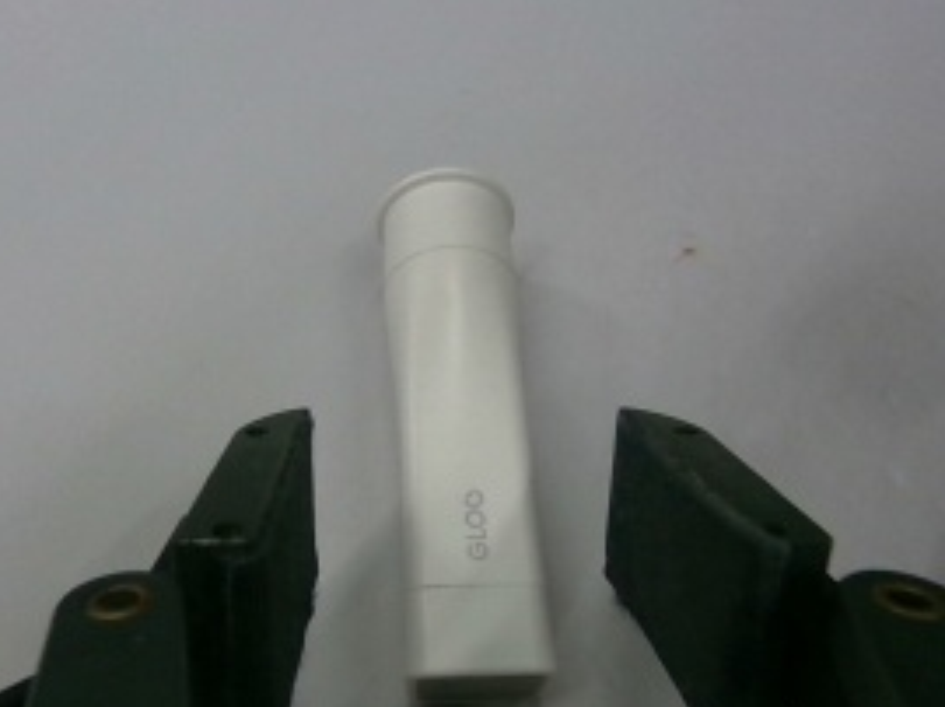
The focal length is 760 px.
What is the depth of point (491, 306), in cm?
13.1
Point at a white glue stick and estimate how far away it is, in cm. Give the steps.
Pixel: (467, 446)
Edges: (401, 436), (527, 428)
Apparent size = sqrt((527 - 401)**2 + (436 - 428)**2) = 126 px
Real size ~ 2.0 cm
Distance = focal length * real size / apparent size = 760 * 2.0 / 126 = 12.1 cm
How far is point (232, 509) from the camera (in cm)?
7.7
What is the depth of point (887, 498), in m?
0.132
